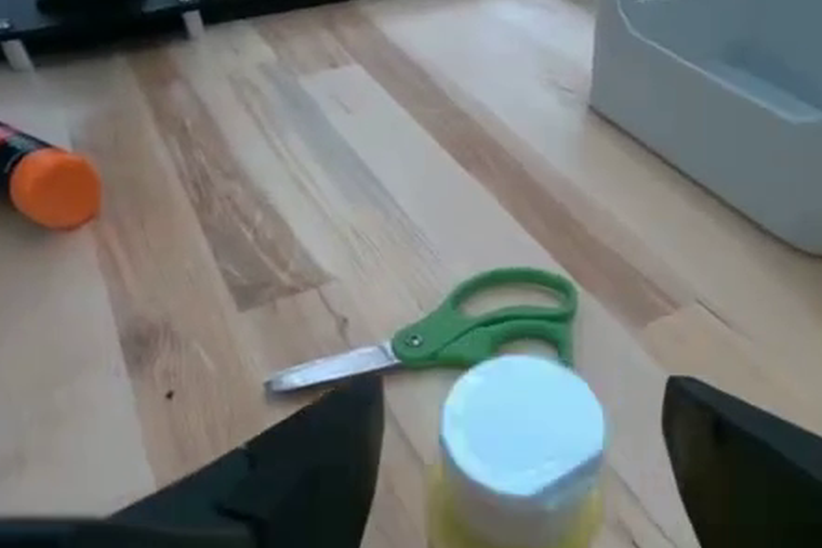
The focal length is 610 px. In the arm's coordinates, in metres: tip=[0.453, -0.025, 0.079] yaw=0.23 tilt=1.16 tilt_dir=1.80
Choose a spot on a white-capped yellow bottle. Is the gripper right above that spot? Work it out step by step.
White-capped yellow bottle: pixel (514, 470)
Spot straight below the gripper: (527, 397)
Error right in the image ≈ -0.004 m
Error up in the image ≈ -0.021 m
Image right, in the arm's axes = (cos(yaw), sin(yaw)) = (cos(0.23), sin(0.23)) = (0.974, 0.228)
Image up, in the arm's axes = (-sin(yaw), cos(yaw)) = (-0.228, 0.974)
Move = error right × image right + error up × image up = -0.004 × (0.974, 0.228) + (-0.021) × (-0.228, 0.974) = (0.001, -0.021) m
New position = tip + move = (0.453, -0.025) + (0.001, -0.021) = (0.454, -0.046) m
Distance to move = √(0.001² + (-0.021)²) = 0.021 m
Lined up (within 0.02 m)? 0.021 ≥ 0.02, so no
